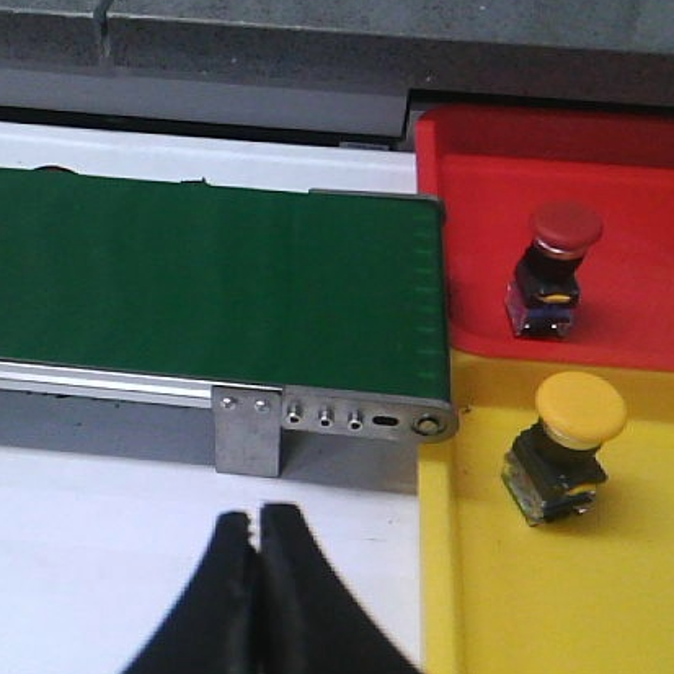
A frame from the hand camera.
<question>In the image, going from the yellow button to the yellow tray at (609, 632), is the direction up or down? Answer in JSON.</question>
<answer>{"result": "down"}</answer>
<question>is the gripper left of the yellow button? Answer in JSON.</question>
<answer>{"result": true}</answer>
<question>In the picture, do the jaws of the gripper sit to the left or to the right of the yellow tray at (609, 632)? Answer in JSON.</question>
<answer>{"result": "left"}</answer>
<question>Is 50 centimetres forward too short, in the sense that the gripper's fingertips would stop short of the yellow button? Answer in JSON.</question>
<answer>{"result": false}</answer>
